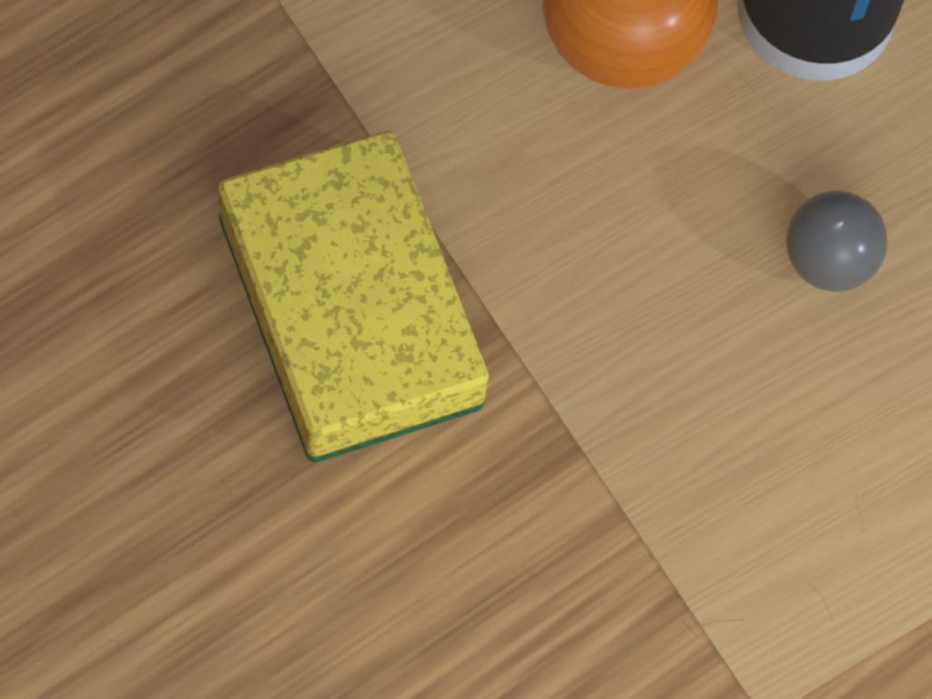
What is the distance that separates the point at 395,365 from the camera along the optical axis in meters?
1.37

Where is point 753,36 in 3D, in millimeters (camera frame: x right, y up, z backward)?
(113, 123, -1458)

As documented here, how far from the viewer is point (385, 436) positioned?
1.39 metres

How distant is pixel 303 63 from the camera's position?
145.2 cm

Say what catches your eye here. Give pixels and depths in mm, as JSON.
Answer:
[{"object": "sponge", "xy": [351, 296], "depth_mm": 1381}]

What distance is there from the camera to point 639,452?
1.40 meters

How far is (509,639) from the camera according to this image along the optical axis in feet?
4.49

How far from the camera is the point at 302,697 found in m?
1.36

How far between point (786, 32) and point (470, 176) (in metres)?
0.13

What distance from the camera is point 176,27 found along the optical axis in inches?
57.25

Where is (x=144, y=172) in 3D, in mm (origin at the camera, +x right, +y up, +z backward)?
(-124, 68, -1430)

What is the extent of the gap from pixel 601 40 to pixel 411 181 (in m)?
0.09

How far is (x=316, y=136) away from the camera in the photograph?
56.71 inches

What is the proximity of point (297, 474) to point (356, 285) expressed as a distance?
0.07 m

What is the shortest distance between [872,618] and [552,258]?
185 millimetres
